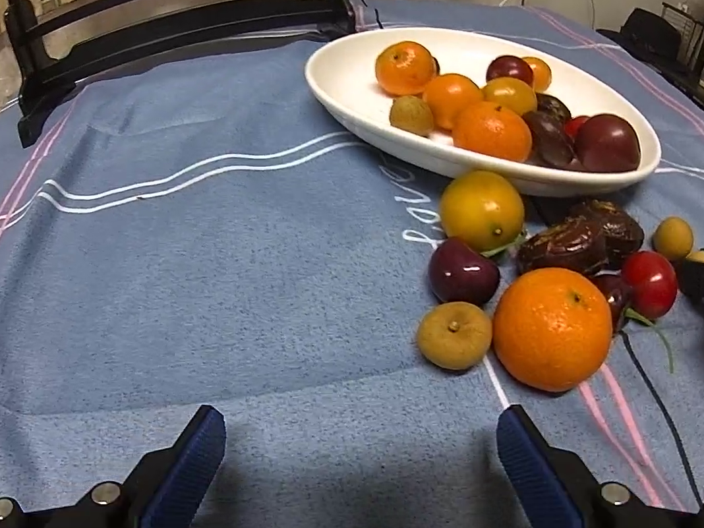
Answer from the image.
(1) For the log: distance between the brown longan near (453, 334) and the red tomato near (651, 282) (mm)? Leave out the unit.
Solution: 101
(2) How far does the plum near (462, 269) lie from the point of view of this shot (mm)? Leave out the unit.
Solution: 149
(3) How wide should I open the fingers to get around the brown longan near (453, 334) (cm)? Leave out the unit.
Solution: 2.7
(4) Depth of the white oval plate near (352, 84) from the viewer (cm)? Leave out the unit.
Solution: 26.9
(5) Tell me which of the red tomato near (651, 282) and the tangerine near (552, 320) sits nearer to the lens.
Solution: tangerine
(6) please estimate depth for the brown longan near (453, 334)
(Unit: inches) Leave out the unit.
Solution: 5.3
